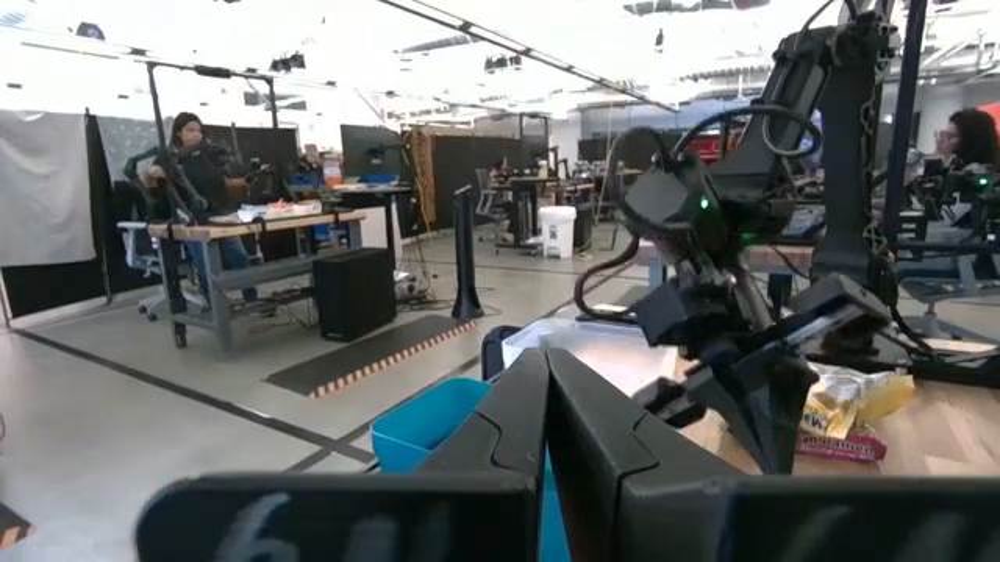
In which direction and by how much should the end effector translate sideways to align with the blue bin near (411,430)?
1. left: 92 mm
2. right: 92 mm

1. left: 92 mm

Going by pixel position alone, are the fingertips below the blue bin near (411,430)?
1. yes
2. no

2. no

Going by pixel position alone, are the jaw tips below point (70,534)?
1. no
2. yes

1. no

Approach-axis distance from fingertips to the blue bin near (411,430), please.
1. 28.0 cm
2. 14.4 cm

1. 28.0 cm

